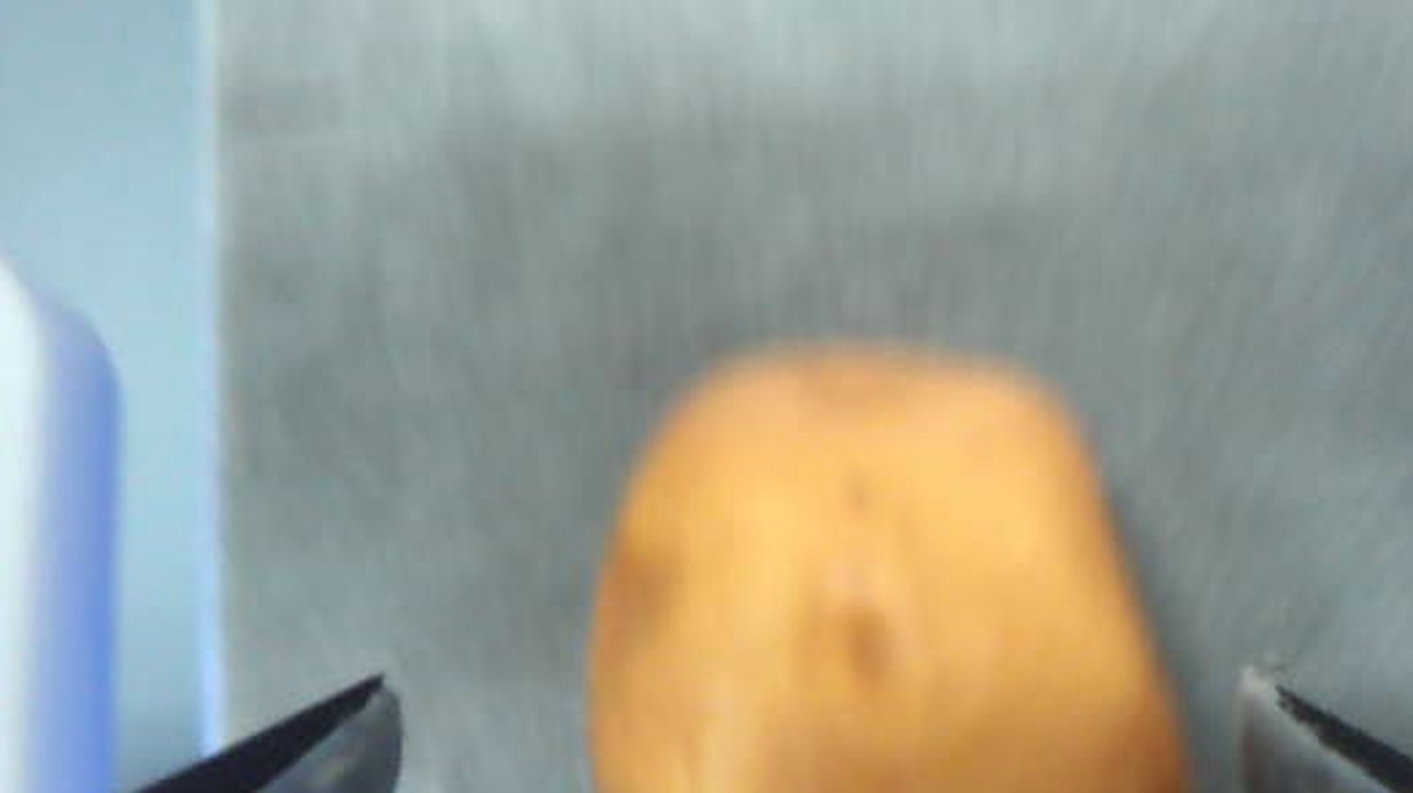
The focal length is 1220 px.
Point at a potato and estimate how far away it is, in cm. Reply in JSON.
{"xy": [889, 721], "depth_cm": 10.9}
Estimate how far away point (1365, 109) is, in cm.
18.7
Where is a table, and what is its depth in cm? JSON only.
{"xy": [767, 98], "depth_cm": 19.1}
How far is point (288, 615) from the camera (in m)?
0.168
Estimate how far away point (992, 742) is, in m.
0.111
